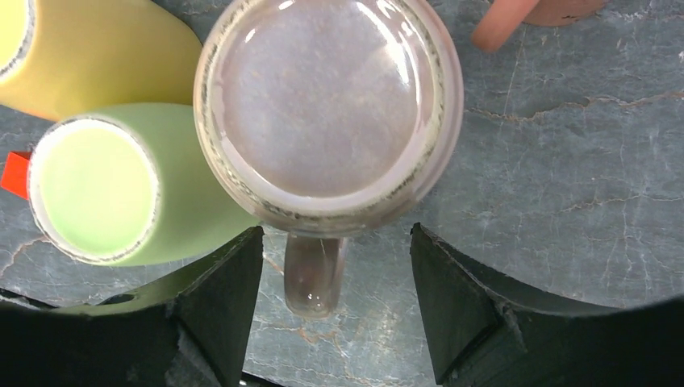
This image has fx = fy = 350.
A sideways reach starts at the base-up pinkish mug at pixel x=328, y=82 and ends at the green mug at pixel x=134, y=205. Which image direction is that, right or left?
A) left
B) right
A
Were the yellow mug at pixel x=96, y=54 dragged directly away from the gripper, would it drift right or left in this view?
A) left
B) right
A
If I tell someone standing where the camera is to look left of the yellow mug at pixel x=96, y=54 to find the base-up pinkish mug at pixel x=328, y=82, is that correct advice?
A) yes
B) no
B
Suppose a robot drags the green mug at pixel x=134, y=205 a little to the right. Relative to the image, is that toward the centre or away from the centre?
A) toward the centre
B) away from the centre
A
